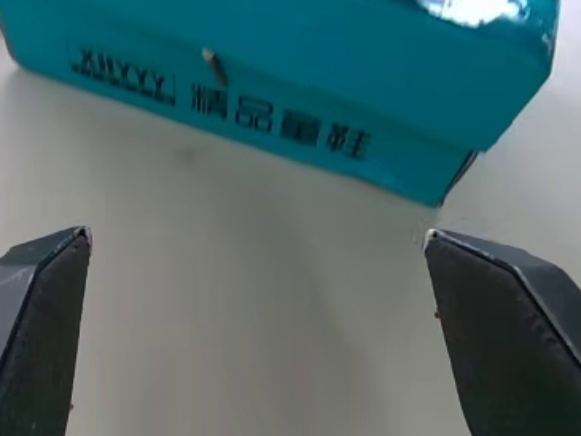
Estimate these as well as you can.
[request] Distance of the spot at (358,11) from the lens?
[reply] The camera is 20.1 centimeters from the spot at (358,11).
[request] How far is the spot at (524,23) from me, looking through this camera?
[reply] The camera is 20.4 centimeters from the spot at (524,23).
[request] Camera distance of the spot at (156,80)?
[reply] Roughly 25.7 centimeters from the viewpoint.
